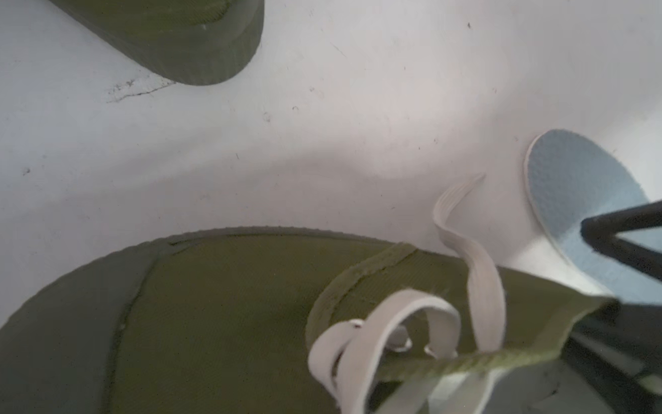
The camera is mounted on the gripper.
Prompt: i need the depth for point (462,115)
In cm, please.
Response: 21.8 centimetres.

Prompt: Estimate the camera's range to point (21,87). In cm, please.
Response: 15.0 centimetres.

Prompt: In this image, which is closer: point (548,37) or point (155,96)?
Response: Point (155,96).

